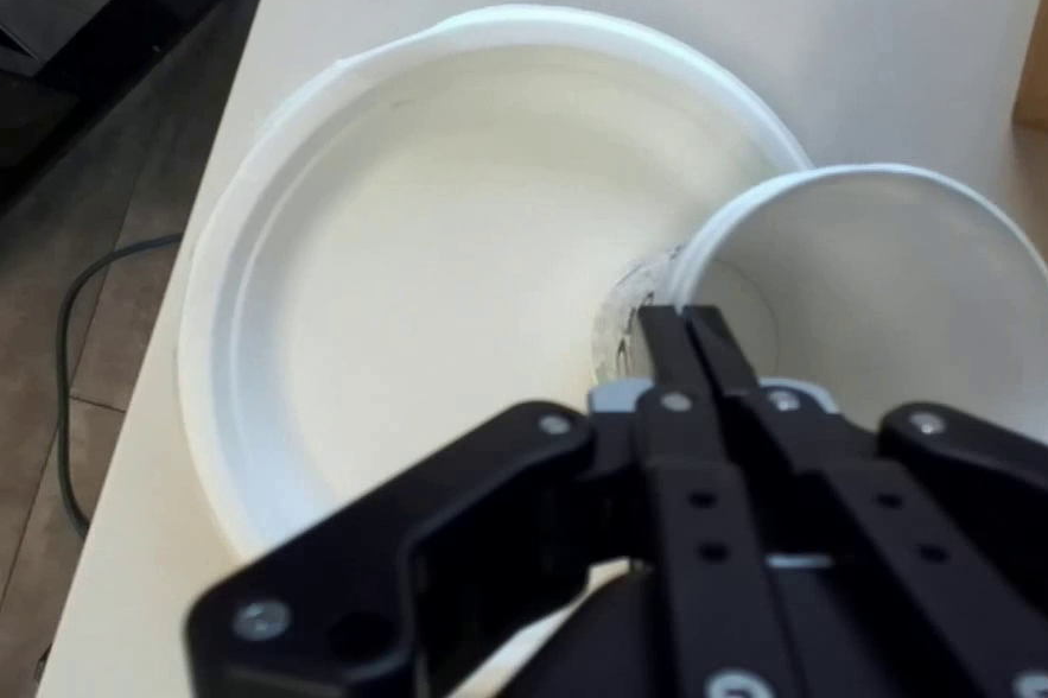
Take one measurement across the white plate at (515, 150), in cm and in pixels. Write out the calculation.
Physical size ≈ 20.5 cm
Opposite edges: (178, 363), (757, 98)
Size in pixels = sqrt((757 - 178)^2 + (363 - 98)^2) = 637 px
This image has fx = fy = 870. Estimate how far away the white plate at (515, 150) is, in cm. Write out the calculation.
Depth = focal length * physical size / size in pixels = 870 * 20.5 / 637 = 28.0 cm
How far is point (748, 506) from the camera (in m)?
0.097
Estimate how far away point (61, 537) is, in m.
1.109
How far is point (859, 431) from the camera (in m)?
0.120
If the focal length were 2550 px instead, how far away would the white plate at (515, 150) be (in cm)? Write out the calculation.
Depth = focal length * physical size / size in pixels = 2550 * 20.5 / 637 = 82.1 cm
